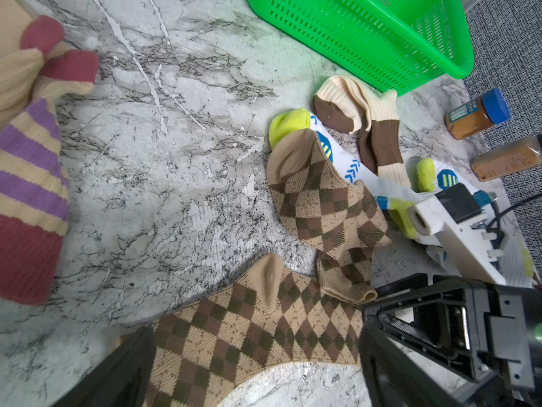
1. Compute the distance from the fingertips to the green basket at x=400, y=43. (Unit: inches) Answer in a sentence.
It's 14.9 inches.
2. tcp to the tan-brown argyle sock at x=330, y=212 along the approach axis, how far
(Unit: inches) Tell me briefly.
Roughly 4.9 inches ahead of the tips.
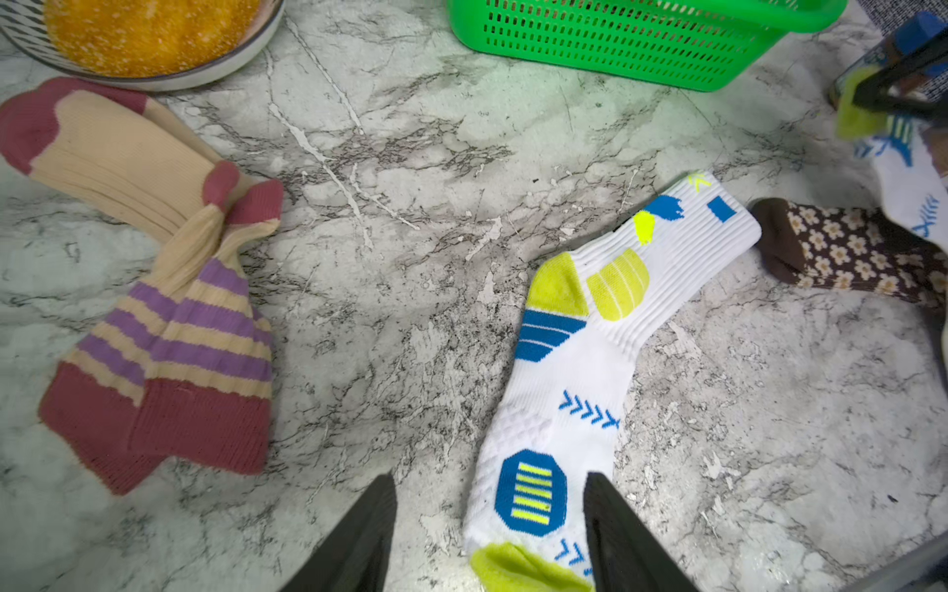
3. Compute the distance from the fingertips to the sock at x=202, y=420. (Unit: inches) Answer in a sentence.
It's 7.3 inches.
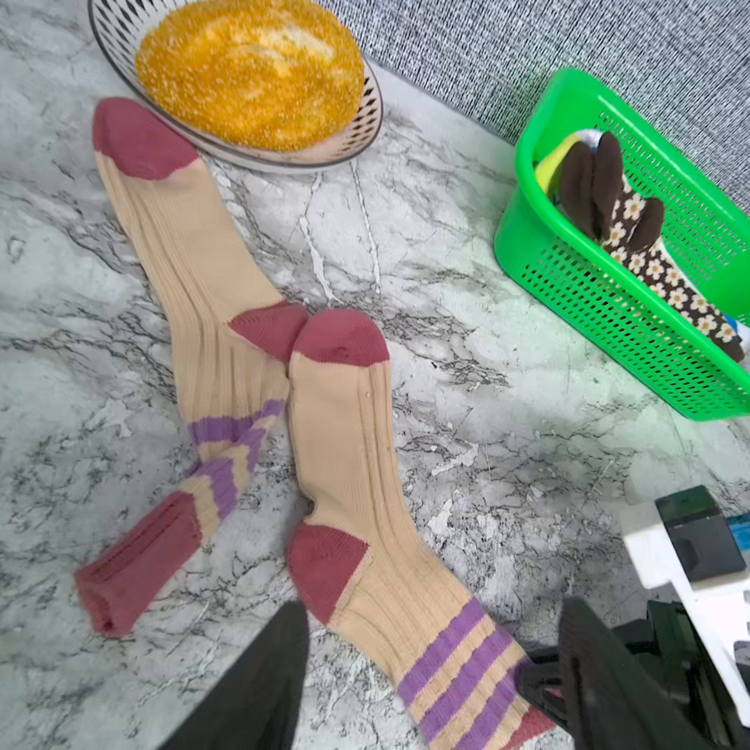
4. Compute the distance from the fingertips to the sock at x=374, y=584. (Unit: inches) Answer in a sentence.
It's 6.3 inches.
